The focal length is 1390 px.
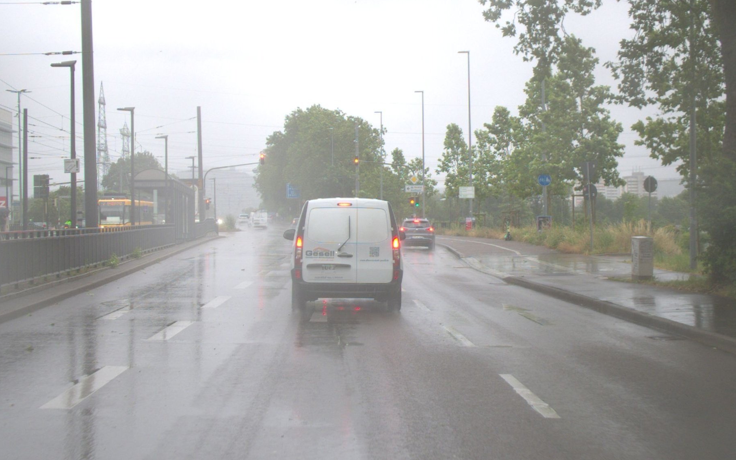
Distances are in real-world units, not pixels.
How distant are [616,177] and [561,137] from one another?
291 centimetres

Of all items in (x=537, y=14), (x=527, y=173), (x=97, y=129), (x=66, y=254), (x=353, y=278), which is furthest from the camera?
(x=527, y=173)

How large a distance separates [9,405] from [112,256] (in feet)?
76.1

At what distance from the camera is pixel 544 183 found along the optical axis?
2748 inches

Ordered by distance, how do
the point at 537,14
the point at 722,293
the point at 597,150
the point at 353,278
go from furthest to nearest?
the point at 597,150, the point at 537,14, the point at 722,293, the point at 353,278

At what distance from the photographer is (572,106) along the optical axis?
188ft

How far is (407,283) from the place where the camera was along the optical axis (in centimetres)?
2087

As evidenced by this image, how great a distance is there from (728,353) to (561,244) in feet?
125

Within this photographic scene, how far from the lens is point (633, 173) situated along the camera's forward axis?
57.9m

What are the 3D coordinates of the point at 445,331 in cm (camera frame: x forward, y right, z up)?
(1816, 101, -131)

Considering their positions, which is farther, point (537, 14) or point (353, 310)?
point (537, 14)

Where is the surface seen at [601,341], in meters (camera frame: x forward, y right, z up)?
(17.11, 2.87, -1.37)

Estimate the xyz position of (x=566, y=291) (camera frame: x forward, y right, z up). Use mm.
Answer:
(27402, 3899, -1198)

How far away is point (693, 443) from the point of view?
9.59 metres

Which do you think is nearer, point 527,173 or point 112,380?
point 112,380

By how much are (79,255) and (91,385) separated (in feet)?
54.3

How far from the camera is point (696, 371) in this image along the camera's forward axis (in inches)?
552

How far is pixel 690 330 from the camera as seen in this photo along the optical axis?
18.5 meters

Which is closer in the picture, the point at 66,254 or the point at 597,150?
the point at 66,254

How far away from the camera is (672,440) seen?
954 cm

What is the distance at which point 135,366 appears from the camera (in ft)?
43.9

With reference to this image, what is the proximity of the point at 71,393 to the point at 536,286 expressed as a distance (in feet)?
62.3

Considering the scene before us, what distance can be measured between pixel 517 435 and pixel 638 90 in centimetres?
2138
